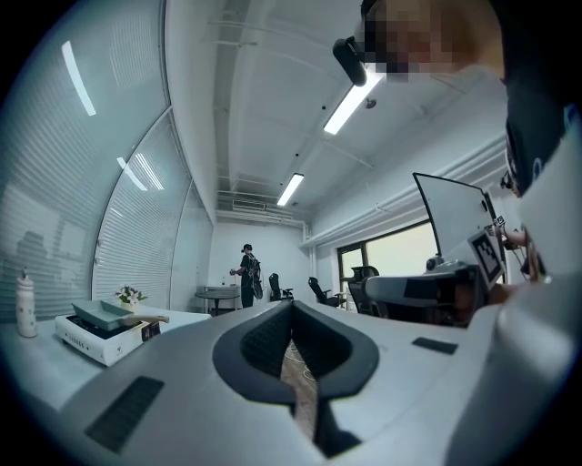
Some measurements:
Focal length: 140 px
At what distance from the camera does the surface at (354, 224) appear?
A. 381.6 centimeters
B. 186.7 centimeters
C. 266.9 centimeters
C
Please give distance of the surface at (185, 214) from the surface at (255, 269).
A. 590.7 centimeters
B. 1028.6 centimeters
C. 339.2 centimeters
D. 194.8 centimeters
D
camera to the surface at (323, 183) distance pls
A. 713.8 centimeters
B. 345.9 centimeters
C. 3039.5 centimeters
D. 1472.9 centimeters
B
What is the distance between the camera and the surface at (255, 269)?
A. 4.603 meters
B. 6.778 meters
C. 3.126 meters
C
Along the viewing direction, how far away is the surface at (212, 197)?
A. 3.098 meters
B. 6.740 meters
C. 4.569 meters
A
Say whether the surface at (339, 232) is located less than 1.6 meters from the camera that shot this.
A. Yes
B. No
B
